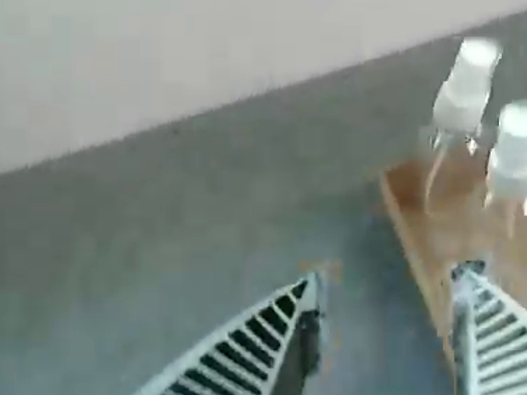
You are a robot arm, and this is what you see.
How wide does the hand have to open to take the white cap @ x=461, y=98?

2.2 cm

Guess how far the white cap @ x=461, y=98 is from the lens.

28.5 cm

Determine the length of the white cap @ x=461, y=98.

4.4 cm

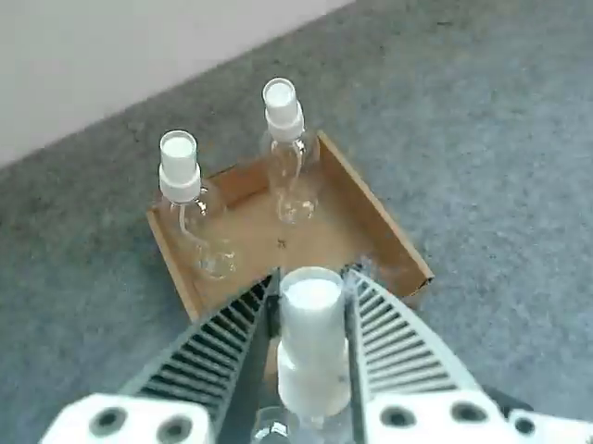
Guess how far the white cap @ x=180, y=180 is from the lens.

23.0 cm

